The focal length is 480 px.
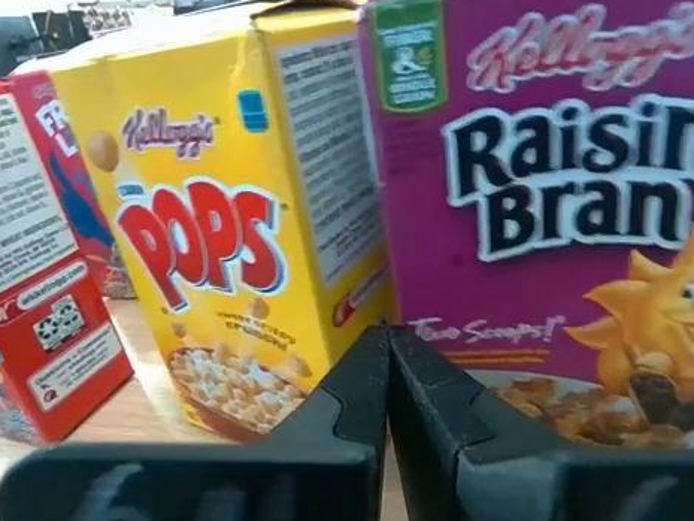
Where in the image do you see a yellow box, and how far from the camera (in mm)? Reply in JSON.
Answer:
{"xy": [224, 230], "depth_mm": 117}

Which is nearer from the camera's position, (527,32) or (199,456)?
(199,456)

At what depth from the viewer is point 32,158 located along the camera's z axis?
161mm

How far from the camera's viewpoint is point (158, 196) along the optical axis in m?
0.125

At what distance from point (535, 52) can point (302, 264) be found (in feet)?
0.201

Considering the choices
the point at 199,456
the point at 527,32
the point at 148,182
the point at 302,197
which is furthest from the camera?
the point at 148,182

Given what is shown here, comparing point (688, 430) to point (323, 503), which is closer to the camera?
point (323, 503)

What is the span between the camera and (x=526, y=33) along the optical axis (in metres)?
0.080

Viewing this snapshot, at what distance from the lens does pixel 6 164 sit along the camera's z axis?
153mm

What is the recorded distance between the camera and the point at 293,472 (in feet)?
0.113

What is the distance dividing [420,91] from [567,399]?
0.247 ft

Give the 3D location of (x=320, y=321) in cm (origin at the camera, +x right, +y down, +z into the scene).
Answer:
(-0.6, 1.4, 11.4)

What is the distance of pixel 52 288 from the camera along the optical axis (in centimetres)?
16.8

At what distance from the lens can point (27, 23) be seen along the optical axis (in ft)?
12.026

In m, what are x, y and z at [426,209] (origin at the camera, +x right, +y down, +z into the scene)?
(0.016, -0.010, 0.097)

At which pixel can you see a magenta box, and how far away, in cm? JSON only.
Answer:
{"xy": [599, 217], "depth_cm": 9.1}

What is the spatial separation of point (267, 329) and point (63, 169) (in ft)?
0.564

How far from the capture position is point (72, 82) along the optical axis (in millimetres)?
121

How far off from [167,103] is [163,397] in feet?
0.411
